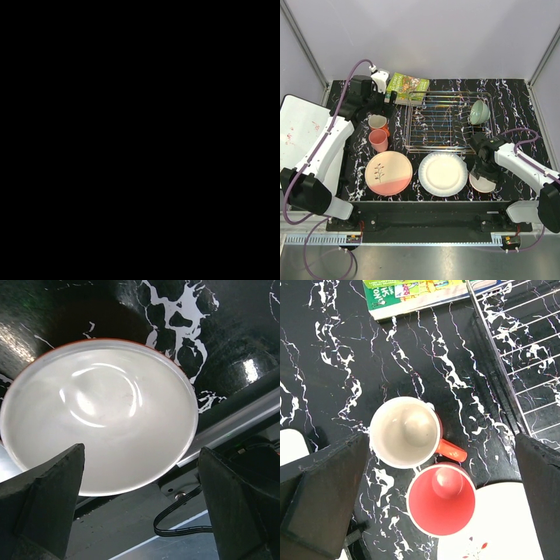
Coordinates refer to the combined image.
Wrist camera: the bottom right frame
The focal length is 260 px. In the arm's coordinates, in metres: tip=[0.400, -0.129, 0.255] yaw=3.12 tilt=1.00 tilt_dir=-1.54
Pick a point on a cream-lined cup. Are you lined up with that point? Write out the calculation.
Cream-lined cup: at (403, 431)
Spot straight below the gripper: (456, 438)
Error right in the picture: about -0.078 m
Error up in the picture: about 0.009 m
Picture right, in the arm's axes = (cos(yaw), sin(yaw)) = (cos(3.12), sin(3.12)) = (-1.000, 0.022)
Picture up, in the arm's axes = (-sin(yaw), cos(yaw)) = (-0.022, -1.000)
Move = error right * picture right + error up * picture up = -0.078 * (-1.000, 0.022) + 0.009 * (-0.022, -1.000) = (0.078, -0.011) m
New position = tip + move = (0.400, -0.129) + (0.078, -0.011) = (0.478, -0.140) m
Length of the move = sqrt(0.078^2 + (-0.011)^2) = 0.079 m
Lined up (within 0.02 m)? 0.079 >= 0.02, so no
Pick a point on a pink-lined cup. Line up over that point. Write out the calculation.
Pink-lined cup: at (441, 501)
Spot straight below the gripper: (456, 438)
Error right in the picture: about -0.020 m
Error up in the picture: about -0.088 m
Picture right, in the arm's axes = (cos(yaw), sin(yaw)) = (cos(3.12), sin(3.12)) = (-1.000, 0.022)
Picture up, in the arm's axes = (-sin(yaw), cos(yaw)) = (-0.022, -1.000)
Move = error right * picture right + error up * picture up = -0.020 * (-1.000, 0.022) + (-0.088) * (-0.022, -1.000) = (0.022, 0.088) m
New position = tip + move = (0.400, -0.129) + (0.022, 0.088) = (0.422, -0.041) m
Length of the move = sqrt(0.022^2 + 0.088^2) = 0.091 m
Already lined up (within 0.02 m)? 0.091 >= 0.02, so no
